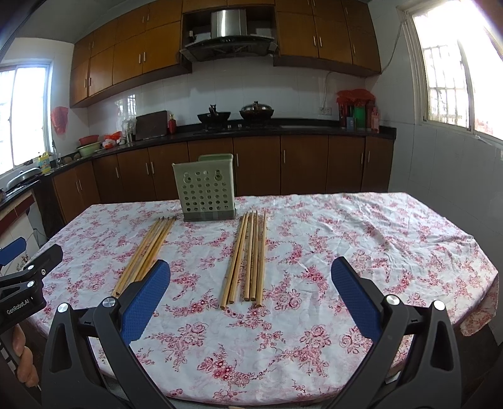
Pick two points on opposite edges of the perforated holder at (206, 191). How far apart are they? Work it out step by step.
True size ≈ 13.1 cm
Edges: (177, 191), (234, 186)
Size in pixels = √((234 - 177)² + (191 - 186)²) = 57 px
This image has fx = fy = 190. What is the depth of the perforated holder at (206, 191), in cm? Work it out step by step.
Distance = focal length × true size / size in pixels = 190 × 13.1 / 57 = 43.7 cm
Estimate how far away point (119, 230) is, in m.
0.411
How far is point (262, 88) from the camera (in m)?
1.801
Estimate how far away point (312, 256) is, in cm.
31.7
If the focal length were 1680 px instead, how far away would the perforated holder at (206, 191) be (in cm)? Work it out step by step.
Distance = focal length × true size / size in pixels = 1680 × 13.1 / 57 = 386.1 cm
